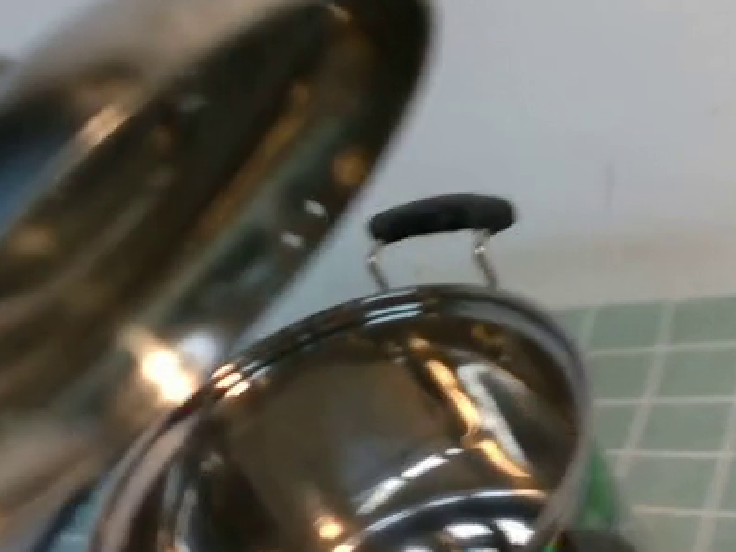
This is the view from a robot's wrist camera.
**Is the surface at (x=604, y=495) more than 300mm from where the picture was taken?
1: No
2: Yes**
2

**Work out how far the surface at (x=645, y=10) is from the camera's viewpoint.
1: 581mm
2: 271mm**
1

**what is distance between the surface at (x=720, y=508) and the surface at (x=645, y=10)
1: 247mm
2: 125mm**
1

**Depth to the surface at (x=235, y=284), please.
1: 346mm
2: 184mm**
1

**Need depth of the surface at (x=677, y=174) from the camera.
1: 1917mm
2: 1102mm
3: 633mm
4: 3336mm**
3

**Of the surface at (x=410, y=133) and the surface at (x=720, y=508), is the latter farther from the camera?
1: Yes
2: No**
2

